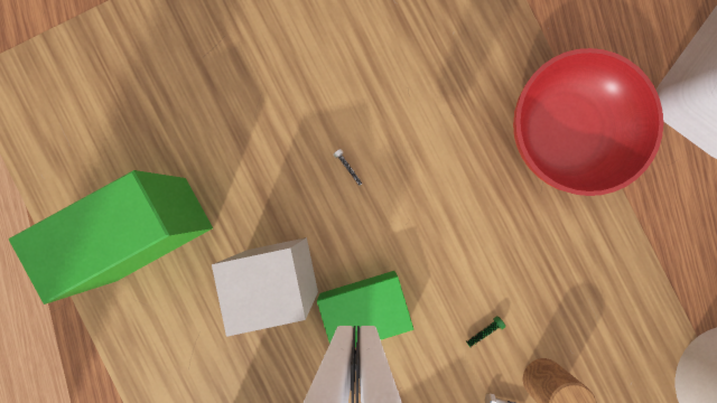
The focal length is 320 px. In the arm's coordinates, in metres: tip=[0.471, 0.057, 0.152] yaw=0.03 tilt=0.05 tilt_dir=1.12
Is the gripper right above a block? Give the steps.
Block: at (366, 306)
Going straight down, the gripper lands at: (356, 300)
Error right in the picture ≈ 0.007 m
Error up in the picture ≈ -0.004 m
Picture right, in the arm's axes = (cos(yaw), sin(yaw)) = (cos(0.03), sin(0.03)) = (1.000, 0.030)
Picture up, in the arm's axes = (-sin(yaw), cos(yaw)) = (-0.030, 1.000)
Move = error right · picture right + error up · picture up = 0.007 · (1.000, 0.030) + (-0.004) · (-0.030, 1.000) = (0.007, -0.004) m
Target = tip + move = (0.471, 0.057) + (0.007, -0.004) = (0.478, 0.053) m
Length of the move = √(0.007² + (-0.004)²) = 0.008 m
Lined up (within 0.02 m)? 0.008 < 0.02, so yes
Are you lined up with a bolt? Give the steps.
Bolt: at (346, 165)
Going straight down, the gripper lands at: (356, 300)
Error right in the picture ≈ -0.006 m
Error up in the picture ≈ 0.094 m
Picture right, in the arm's axes = (cos(yaw), sin(yaw)) = (cos(0.03), sin(0.03)) = (1.000, 0.030)
Picture up, in the arm's axes = (-sin(yaw), cos(yaw)) = (-0.030, 1.000)
Move = error right · picture right + error up · picture up = -0.006 · (1.000, 0.030) + 0.094 · (-0.030, 1.000) = (-0.009, 0.094) m
Target = tip + move = (0.471, 0.057) + (-0.009, 0.094) = (0.462, 0.151) m
Length of the move = √((-0.009)² + 0.094²) = 0.094 m
Lined up (within 0.02 m)? 0.094 ≥ 0.02, so no
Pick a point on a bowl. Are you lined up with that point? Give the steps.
Bowl: at (588, 122)
Going straight down, the gripper lands at: (356, 300)
Error right in the picture ≈ 0.172 m
Error up in the picture ≈ 0.124 m
Picture right, in the arm's axes = (cos(yaw), sin(yaw)) = (cos(0.03), sin(0.03)) = (1.000, 0.030)
Picture up, in the arm's axes = (-sin(yaw), cos(yaw)) = (-0.030, 1.000)
Move = error right · picture right + error up · picture up = 0.172 · (1.000, 0.030) + 0.124 · (-0.030, 1.000) = (0.168, 0.129) m
Target = tip + move = (0.471, 0.057) + (0.168, 0.129) = (0.639, 0.186) m
Length of the move = √(0.168² + 0.129²) = 0.212 m
Lined up (within 0.02 m)? 0.212 ≥ 0.02, so no
